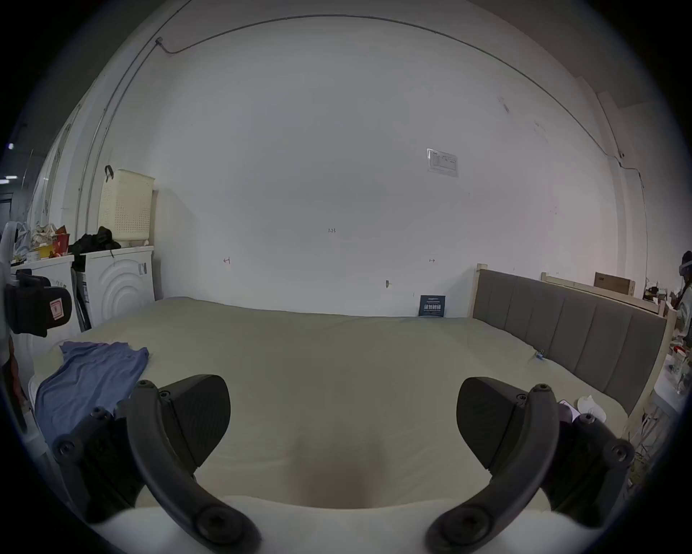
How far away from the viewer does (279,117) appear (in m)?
1.000

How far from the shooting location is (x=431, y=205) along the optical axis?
1.126 meters

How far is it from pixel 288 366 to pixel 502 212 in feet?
5.254

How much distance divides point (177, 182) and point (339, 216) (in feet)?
3.987

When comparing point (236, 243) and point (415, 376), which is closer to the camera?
point (415, 376)

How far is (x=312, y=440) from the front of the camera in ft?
1.037

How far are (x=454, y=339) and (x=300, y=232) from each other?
0.966m

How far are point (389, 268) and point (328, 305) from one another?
1.361ft

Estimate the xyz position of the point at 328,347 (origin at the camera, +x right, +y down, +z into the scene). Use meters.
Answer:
(-0.065, 0.258, 0.729)

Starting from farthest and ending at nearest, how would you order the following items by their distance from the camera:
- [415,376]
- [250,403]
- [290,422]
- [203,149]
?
[203,149] > [415,376] > [250,403] > [290,422]

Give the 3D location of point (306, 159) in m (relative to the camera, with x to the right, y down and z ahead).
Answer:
(-0.233, -0.691, 1.058)

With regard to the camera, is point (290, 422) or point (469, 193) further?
point (469, 193)

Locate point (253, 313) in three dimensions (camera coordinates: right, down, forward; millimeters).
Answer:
(-500, 196, 1031)

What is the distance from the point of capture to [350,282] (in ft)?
3.834

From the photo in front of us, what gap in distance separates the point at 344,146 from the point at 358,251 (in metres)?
0.638

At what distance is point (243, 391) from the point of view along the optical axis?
1.394ft

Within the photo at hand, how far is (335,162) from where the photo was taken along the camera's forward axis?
106.9 centimetres

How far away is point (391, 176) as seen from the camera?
1.094m

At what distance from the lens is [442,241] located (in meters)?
1.160

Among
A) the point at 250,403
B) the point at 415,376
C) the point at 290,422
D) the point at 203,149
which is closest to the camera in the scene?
the point at 290,422

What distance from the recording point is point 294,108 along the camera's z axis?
992 millimetres

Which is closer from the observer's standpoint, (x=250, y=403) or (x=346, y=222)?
(x=250, y=403)

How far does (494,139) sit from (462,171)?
517 millimetres
